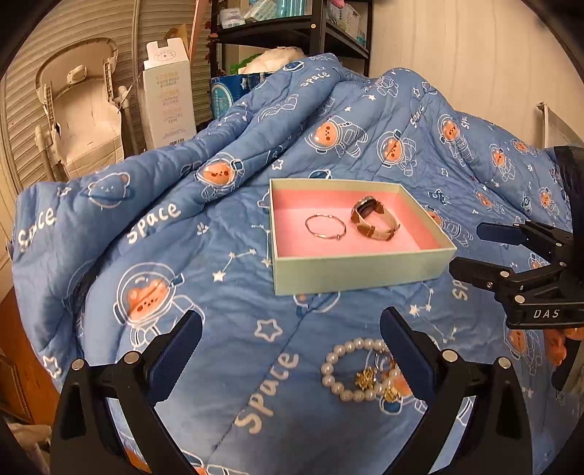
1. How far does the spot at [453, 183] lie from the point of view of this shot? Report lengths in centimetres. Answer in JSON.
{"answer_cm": 40.6}
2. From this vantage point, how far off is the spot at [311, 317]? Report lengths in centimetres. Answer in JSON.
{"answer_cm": 19.2}
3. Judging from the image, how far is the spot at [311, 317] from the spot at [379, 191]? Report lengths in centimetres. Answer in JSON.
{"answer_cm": 21.9}
